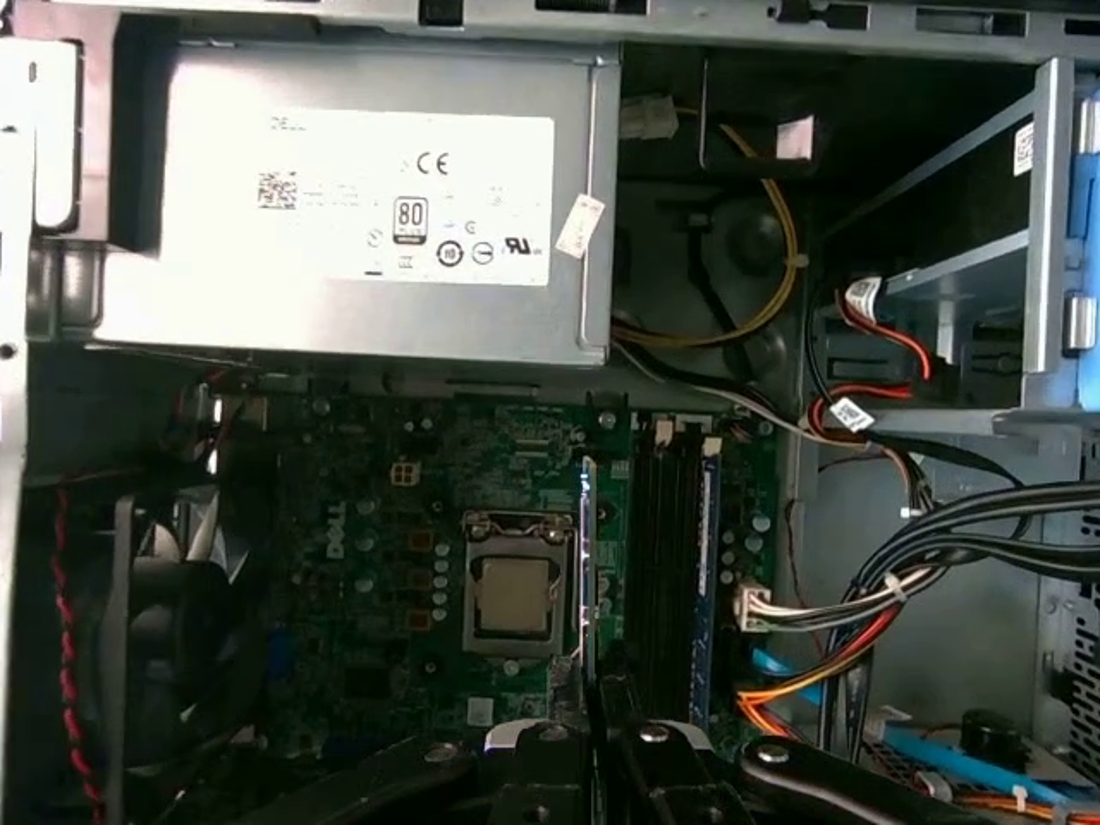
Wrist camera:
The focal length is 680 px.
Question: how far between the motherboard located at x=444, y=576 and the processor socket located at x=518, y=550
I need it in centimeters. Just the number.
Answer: 3.6

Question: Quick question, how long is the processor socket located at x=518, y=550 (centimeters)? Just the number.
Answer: 6.6

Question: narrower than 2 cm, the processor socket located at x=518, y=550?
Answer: nope

